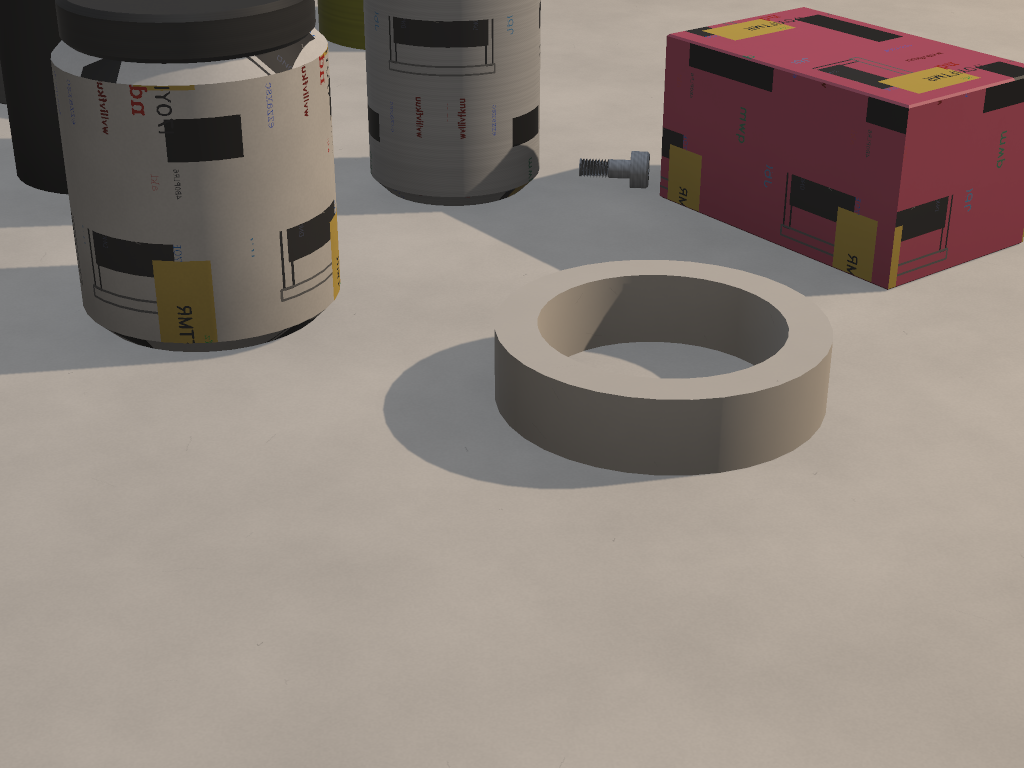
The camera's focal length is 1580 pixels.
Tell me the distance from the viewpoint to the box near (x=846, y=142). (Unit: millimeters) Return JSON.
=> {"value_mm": 560}
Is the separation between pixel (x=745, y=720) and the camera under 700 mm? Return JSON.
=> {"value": true}
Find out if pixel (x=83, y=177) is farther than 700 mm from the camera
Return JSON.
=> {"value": false}
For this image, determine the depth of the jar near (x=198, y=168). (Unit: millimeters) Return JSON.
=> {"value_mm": 484}
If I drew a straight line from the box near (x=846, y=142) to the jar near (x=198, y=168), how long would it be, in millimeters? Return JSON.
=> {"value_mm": 228}
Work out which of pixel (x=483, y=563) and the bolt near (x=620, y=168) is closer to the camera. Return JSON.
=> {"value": "pixel (x=483, y=563)"}
